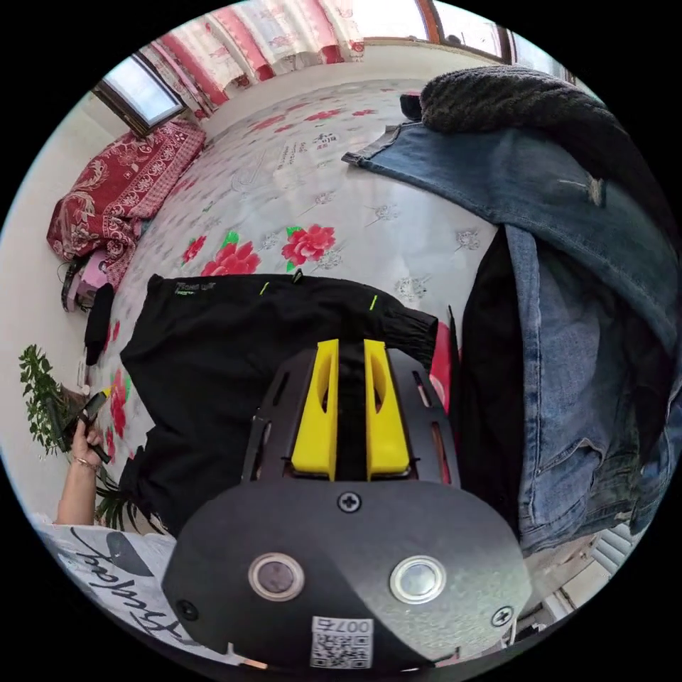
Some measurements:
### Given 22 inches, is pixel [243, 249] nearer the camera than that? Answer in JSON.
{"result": true}

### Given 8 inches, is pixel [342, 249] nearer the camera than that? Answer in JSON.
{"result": false}

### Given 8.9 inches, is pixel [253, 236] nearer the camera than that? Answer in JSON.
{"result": false}

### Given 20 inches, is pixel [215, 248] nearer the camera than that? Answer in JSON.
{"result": true}

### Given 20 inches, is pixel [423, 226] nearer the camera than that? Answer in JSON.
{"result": true}

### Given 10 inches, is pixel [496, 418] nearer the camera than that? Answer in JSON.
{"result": true}

